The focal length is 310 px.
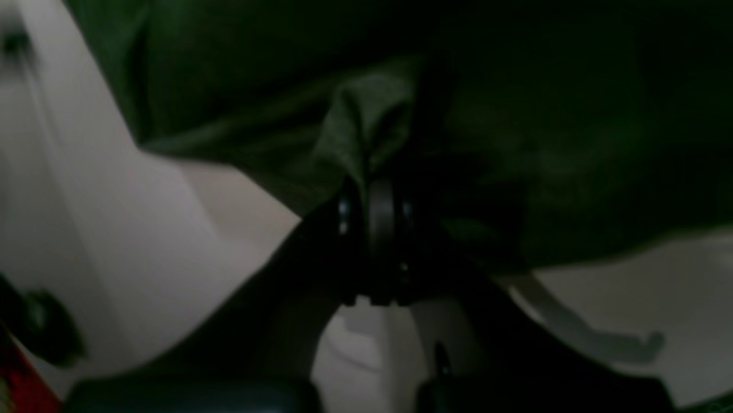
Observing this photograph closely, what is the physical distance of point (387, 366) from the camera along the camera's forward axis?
16.7 cm

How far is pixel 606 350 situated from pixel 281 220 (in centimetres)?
15.3

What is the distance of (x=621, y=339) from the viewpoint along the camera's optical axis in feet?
0.403

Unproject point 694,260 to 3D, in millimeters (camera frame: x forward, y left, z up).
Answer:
(103, -109, -17)

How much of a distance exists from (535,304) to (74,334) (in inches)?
17.87

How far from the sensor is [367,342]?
167 mm

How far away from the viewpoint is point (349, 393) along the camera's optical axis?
0.636 ft

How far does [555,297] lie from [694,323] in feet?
0.148

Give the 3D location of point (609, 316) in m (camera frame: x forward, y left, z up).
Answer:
(0.122, -0.093, -0.042)

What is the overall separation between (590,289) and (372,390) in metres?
0.129

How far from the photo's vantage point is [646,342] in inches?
4.69

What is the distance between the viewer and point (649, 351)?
0.393ft

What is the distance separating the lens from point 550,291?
0.125 metres

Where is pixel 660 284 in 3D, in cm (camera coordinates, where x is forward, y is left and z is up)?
(11.0, -10.3, -2.7)

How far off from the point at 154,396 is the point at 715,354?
0.561 ft

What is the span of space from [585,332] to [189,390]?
14.5 centimetres

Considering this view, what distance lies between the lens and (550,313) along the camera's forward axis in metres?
0.131

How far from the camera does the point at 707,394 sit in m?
0.116
